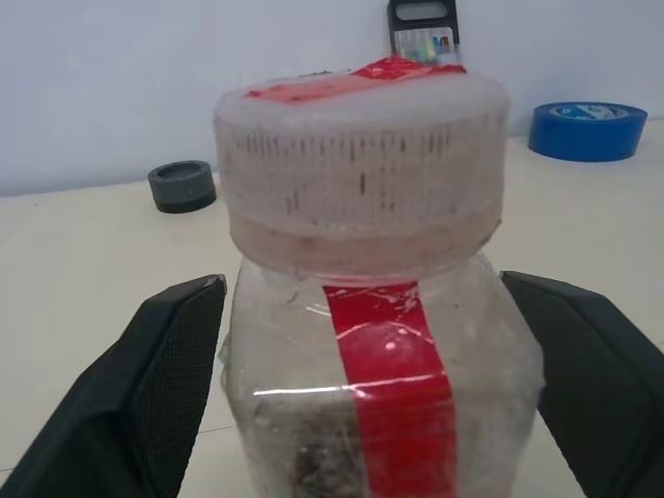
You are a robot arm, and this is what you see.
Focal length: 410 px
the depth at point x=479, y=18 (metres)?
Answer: 0.477m.
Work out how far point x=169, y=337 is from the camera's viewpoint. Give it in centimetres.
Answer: 6.7cm.
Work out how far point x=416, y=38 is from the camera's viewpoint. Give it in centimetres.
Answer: 45.8cm.
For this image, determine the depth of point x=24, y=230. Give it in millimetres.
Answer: 384mm.
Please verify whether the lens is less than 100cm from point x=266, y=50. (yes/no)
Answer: Yes.
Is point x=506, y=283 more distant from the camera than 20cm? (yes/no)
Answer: No.
